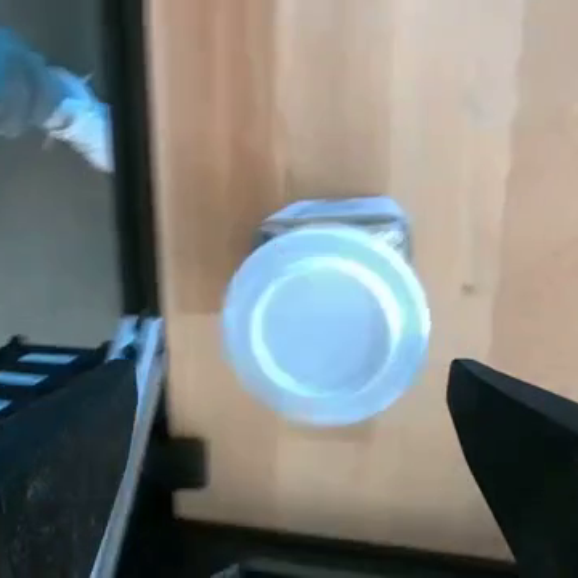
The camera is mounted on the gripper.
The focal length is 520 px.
For the white lid, the width is 44 mm.
